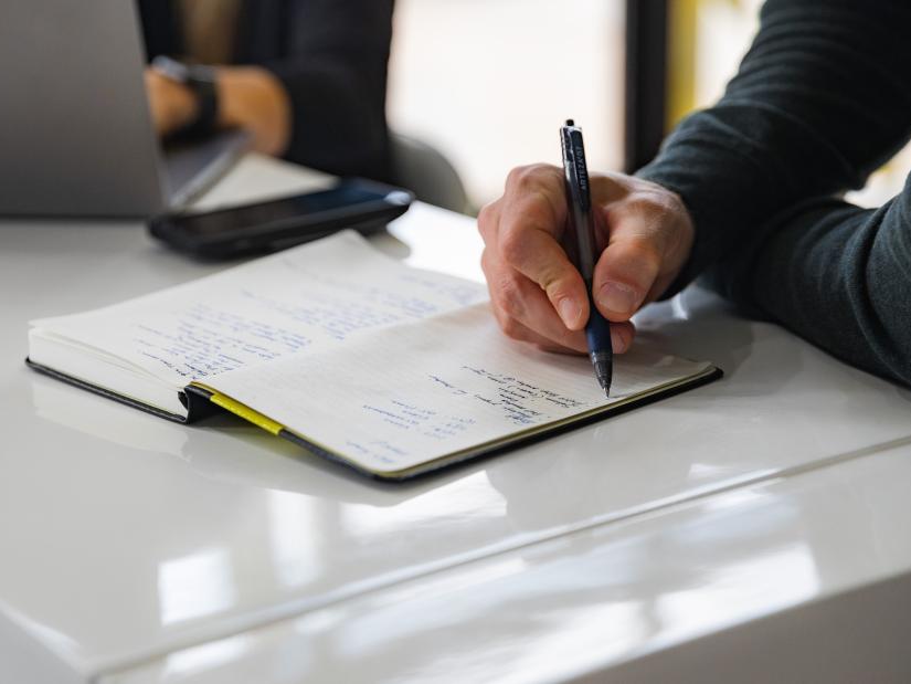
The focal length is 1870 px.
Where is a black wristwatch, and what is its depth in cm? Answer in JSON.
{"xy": [199, 88], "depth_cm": 144.7}
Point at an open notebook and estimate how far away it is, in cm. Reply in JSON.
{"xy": [343, 362], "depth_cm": 82.1}
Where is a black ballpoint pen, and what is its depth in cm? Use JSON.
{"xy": [585, 248], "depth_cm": 83.7}
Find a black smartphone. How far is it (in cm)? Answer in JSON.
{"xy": [284, 220], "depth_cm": 108.3}
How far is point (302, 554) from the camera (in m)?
0.678
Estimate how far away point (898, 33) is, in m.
0.965
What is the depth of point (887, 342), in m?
0.806
